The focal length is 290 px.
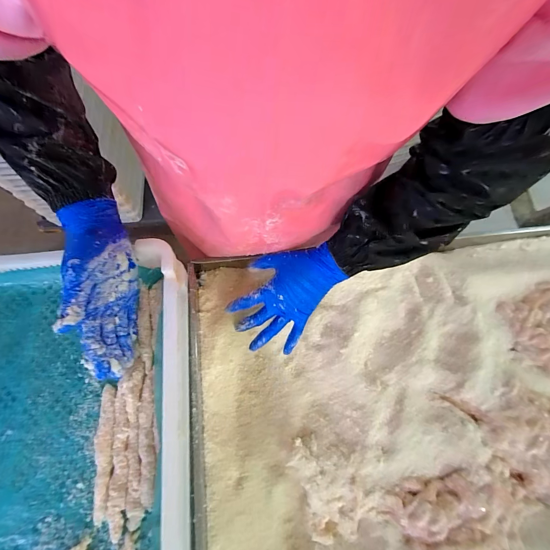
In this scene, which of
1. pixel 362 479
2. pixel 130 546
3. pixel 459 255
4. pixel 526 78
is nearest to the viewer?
pixel 526 78

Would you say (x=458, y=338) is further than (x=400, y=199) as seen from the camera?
Yes

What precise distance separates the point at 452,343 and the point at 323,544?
0.354 metres

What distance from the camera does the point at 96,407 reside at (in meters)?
0.354

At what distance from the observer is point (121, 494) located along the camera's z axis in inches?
12.56

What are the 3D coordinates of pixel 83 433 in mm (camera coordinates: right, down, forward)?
(-226, 188, 344)

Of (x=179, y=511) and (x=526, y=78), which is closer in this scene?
(x=526, y=78)

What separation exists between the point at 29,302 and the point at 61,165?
206 millimetres

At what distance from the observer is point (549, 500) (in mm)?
439

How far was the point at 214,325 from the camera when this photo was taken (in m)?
0.479

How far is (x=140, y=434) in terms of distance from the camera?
34.0 cm

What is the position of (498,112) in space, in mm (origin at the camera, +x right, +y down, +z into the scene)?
(166, -121, 215)

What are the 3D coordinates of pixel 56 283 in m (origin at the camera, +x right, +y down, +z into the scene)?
(-0.302, 0.012, 0.403)

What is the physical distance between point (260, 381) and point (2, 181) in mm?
1218

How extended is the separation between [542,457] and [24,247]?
6.309ft

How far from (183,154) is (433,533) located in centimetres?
55.6

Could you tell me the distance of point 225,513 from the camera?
0.399m

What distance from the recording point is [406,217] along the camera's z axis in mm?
350

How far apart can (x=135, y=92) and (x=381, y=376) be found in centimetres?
47.9

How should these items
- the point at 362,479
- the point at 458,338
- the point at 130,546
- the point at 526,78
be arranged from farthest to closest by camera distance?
the point at 458,338
the point at 362,479
the point at 130,546
the point at 526,78

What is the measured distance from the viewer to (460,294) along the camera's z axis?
0.500m

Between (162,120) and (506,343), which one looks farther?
(506,343)

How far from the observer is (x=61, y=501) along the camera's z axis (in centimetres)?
32.1
